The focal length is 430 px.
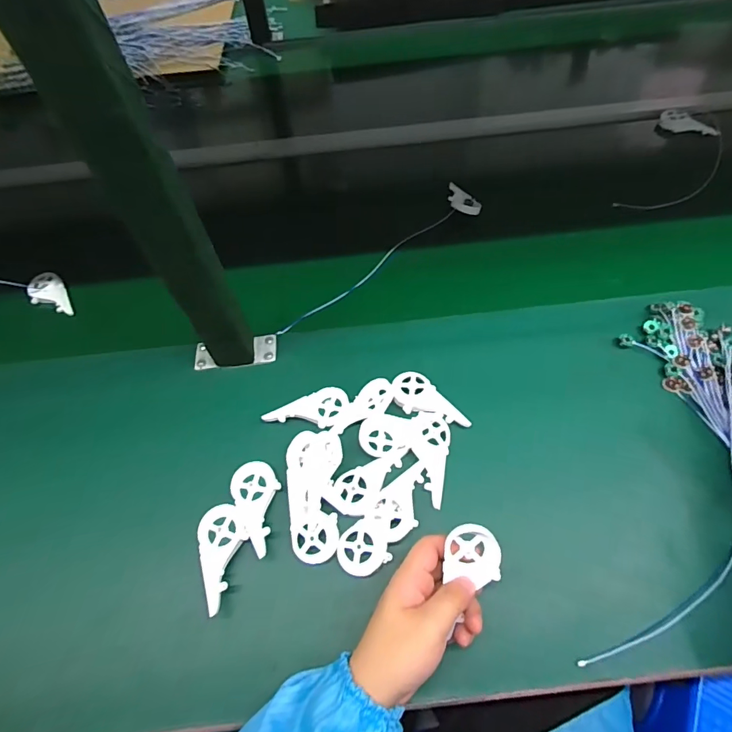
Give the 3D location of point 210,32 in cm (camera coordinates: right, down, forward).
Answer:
(-36.6, -78.3, 100.9)

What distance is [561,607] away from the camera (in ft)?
1.26

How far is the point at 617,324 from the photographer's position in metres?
0.53

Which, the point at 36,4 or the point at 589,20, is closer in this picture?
the point at 36,4

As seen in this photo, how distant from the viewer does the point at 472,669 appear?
35.7cm

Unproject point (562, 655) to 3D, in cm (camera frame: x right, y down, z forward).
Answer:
(16.4, 24.2, 35.9)

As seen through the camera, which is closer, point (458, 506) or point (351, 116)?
point (458, 506)

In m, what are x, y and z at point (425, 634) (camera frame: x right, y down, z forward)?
(0.044, 0.197, 0.315)

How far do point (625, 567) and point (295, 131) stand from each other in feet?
4.04

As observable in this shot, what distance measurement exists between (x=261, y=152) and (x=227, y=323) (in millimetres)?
688

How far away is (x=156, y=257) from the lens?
37.3 centimetres

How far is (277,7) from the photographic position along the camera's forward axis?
1090 mm

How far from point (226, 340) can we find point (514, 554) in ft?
1.23

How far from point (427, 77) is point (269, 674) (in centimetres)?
138.9

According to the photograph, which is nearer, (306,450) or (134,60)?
(306,450)

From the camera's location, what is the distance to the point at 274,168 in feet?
3.98

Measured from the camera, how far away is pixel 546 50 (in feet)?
3.81

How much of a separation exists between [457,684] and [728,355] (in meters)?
0.45

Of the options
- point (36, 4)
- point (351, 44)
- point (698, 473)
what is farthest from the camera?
point (351, 44)

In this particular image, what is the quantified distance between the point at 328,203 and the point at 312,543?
1.13 meters

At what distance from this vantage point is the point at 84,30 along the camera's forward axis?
0.799ft

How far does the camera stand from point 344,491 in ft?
1.40

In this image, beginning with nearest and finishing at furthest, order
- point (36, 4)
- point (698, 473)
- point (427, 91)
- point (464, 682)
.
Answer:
1. point (36, 4)
2. point (464, 682)
3. point (698, 473)
4. point (427, 91)
